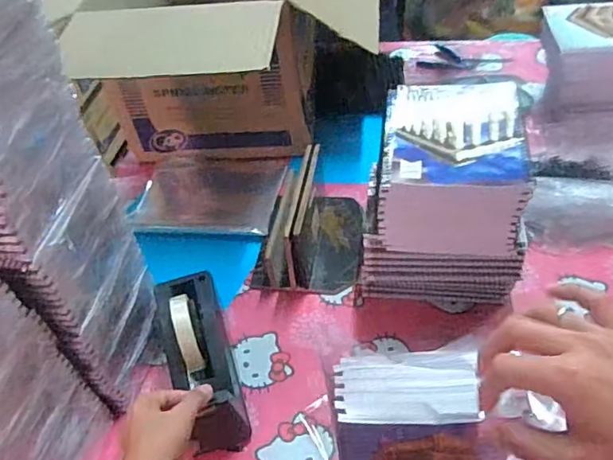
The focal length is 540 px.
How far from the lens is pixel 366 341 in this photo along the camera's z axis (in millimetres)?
720

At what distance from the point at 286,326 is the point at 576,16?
732 mm

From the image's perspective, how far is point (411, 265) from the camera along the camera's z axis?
2.292 ft

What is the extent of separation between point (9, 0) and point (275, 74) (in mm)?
502

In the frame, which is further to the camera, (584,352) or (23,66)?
(23,66)

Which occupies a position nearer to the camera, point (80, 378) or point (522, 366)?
point (522, 366)

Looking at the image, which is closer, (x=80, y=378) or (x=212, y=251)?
(x=80, y=378)

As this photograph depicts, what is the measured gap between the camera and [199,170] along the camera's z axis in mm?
1063

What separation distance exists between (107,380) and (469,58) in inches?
38.68

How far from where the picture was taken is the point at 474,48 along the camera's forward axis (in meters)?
1.24

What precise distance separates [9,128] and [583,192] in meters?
0.72

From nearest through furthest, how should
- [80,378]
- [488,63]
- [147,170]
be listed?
[80,378] → [147,170] → [488,63]

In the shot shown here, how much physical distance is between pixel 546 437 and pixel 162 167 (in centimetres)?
88.3

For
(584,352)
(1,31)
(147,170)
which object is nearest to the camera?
(584,352)

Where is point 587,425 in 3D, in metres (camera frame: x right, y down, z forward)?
(0.155, 0.108, 0.298)

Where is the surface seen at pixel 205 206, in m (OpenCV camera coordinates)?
(-0.206, -0.048, 1.104)

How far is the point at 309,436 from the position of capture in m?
0.63

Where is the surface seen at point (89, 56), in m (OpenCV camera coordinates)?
(-0.374, -0.299, 0.932)

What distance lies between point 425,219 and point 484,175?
0.272ft

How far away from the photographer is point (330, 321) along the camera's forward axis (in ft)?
2.45

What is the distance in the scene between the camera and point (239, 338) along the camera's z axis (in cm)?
75.0

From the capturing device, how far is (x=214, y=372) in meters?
0.63

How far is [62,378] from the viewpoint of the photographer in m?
0.56
